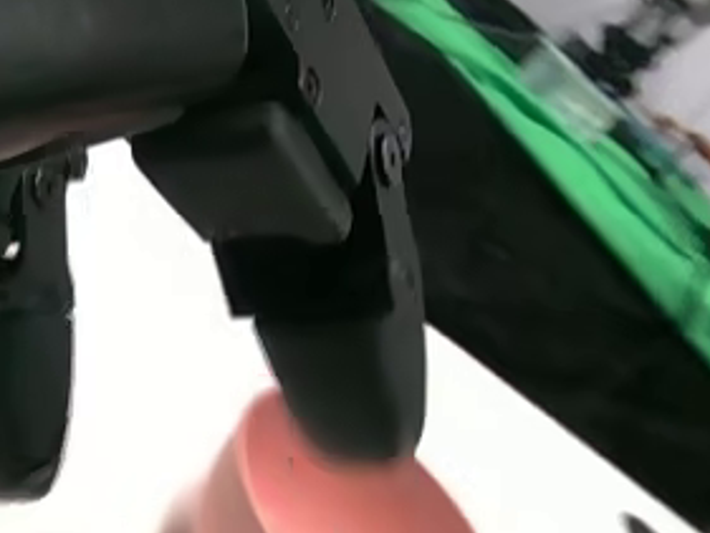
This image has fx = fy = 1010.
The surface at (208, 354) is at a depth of 44.5 cm.
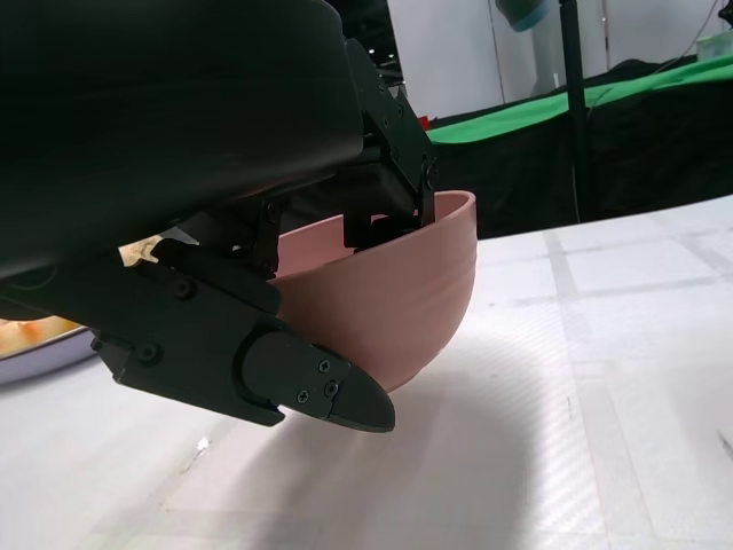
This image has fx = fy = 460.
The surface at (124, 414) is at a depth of 28.5 cm.
